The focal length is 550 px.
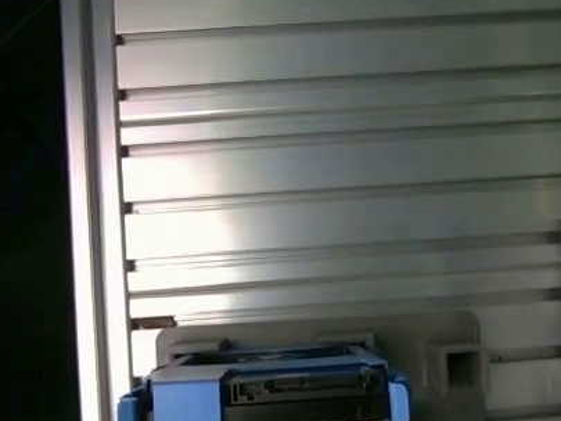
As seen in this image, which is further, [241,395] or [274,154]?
[274,154]

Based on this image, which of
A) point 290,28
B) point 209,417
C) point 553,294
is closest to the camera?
point 209,417

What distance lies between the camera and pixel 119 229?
379 millimetres

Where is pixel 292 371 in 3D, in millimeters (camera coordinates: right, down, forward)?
(5, 68, 225)

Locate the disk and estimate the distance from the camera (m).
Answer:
[263, 396], 0.211 m

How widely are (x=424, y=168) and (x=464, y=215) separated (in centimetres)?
4.3

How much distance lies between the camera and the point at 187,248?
1.237 feet

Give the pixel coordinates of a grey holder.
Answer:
(438,341)

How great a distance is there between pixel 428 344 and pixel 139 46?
0.288m

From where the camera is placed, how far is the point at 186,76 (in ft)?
1.301

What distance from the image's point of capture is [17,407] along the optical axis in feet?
3.815

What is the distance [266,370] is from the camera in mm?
227

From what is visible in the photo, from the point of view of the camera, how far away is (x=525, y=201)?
0.379 m

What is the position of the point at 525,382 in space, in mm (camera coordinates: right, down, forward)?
(168, 118, 359)

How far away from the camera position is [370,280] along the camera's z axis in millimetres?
372

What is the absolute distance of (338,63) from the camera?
0.397m

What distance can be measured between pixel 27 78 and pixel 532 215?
1210 mm

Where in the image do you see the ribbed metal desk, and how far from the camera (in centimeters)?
(342, 136), 38.8 centimeters

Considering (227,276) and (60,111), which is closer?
(227,276)

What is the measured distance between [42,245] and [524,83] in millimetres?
1096
